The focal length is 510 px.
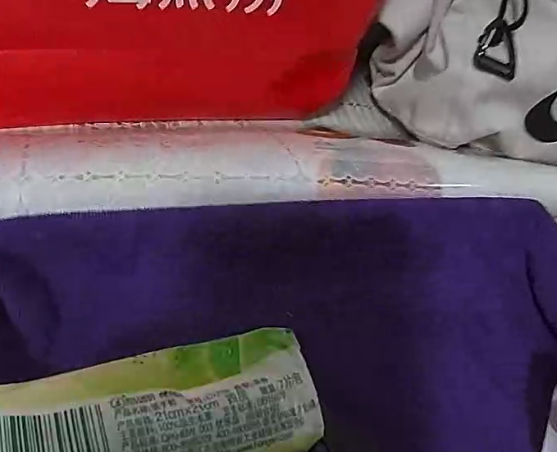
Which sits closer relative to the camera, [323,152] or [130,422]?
[130,422]

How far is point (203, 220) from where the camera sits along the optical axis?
205 mm

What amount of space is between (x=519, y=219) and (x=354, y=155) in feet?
0.405

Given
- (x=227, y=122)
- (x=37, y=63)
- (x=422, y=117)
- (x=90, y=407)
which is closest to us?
(x=90, y=407)

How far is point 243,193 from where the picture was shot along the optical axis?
0.217 metres

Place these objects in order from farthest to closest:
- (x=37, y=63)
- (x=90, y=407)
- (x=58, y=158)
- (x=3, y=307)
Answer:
(x=37, y=63) > (x=58, y=158) > (x=3, y=307) > (x=90, y=407)

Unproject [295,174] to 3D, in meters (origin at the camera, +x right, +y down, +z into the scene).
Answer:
(0.008, -0.024, 0.234)

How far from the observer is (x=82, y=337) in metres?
0.184

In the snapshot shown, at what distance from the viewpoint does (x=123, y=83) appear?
0.795 ft

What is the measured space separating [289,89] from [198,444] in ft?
0.769

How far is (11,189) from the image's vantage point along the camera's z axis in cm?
17.7

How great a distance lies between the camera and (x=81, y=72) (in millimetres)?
229

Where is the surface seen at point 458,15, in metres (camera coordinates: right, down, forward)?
(0.123, -0.132, 0.292)

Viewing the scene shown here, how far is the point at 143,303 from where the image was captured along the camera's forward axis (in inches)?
7.82

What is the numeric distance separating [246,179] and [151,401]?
5.76 inches

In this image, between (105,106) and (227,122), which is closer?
(105,106)

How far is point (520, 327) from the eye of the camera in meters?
0.277

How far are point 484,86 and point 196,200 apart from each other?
21.2cm

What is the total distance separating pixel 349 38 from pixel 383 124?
93 millimetres

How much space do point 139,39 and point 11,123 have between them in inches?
3.36

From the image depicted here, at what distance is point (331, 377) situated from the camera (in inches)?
8.48

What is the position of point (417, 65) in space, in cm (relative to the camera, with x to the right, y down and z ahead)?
(9.7, -10.3, 31.4)

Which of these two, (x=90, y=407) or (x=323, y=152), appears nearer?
(x=90, y=407)
